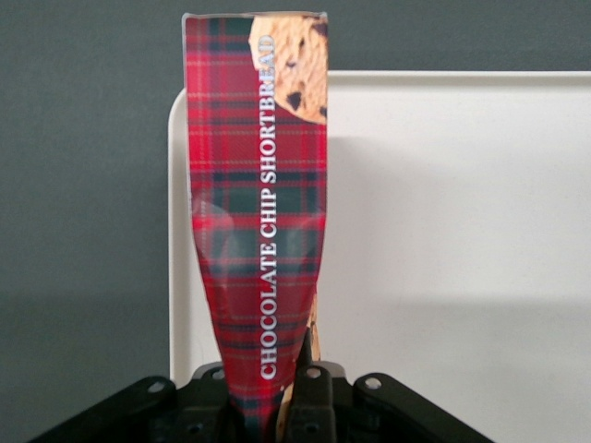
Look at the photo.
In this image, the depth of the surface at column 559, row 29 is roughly 226 millimeters.
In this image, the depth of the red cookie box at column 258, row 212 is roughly 86 millimeters.
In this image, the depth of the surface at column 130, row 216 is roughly 240 millimeters.
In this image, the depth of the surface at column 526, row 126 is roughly 229 millimeters.
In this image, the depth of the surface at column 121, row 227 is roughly 241 millimeters.
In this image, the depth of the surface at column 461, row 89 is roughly 229 millimeters.
